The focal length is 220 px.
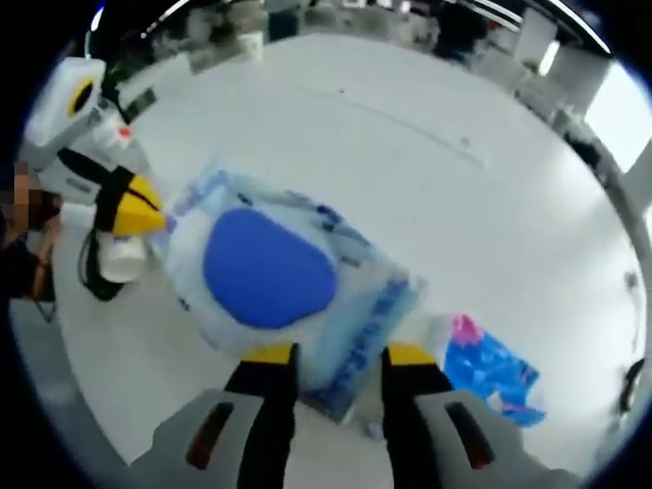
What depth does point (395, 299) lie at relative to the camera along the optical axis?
0.126 m

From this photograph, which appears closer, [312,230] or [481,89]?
[312,230]

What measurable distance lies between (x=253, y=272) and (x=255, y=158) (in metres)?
0.133

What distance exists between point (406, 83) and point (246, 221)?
1.303 ft

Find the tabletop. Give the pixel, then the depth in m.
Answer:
[408, 173], 0.200 m

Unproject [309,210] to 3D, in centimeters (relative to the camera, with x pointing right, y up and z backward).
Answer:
(-2.2, 3.1, -17.0)

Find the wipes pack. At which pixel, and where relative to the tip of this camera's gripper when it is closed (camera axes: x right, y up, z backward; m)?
(280, 280), offset (-0.048, 0.034, -0.010)

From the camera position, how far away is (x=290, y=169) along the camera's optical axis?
0.197m

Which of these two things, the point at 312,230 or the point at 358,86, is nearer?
the point at 312,230

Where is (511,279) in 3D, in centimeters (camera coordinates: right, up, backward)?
(16.8, -3.0, -15.6)

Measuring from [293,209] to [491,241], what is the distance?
7.34 inches

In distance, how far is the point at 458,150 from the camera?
226mm

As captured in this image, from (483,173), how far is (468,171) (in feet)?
0.089

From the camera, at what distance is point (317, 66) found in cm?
33.7

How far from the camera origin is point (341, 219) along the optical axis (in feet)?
0.542

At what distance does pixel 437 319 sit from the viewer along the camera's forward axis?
143 millimetres

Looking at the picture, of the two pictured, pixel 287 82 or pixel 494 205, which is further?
pixel 287 82

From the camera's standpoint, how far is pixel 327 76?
0.306m

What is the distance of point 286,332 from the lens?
0.416 feet
